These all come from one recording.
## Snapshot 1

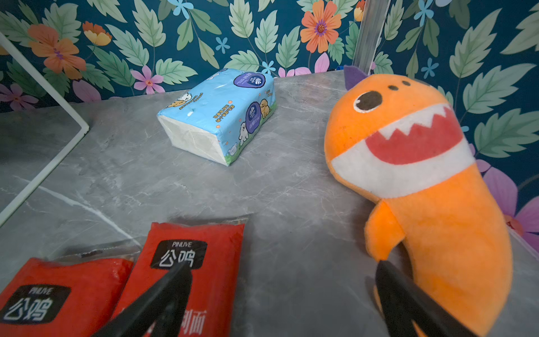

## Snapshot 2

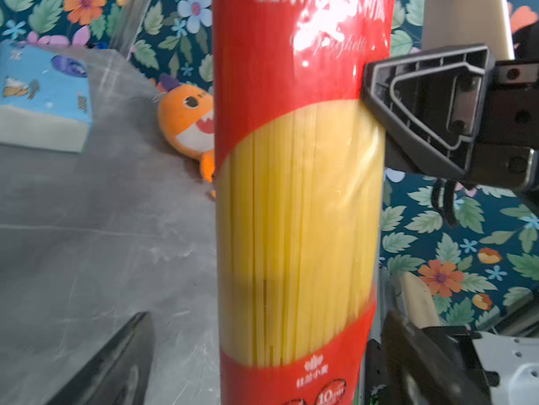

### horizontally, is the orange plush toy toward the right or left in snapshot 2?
left

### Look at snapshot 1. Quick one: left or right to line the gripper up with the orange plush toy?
right

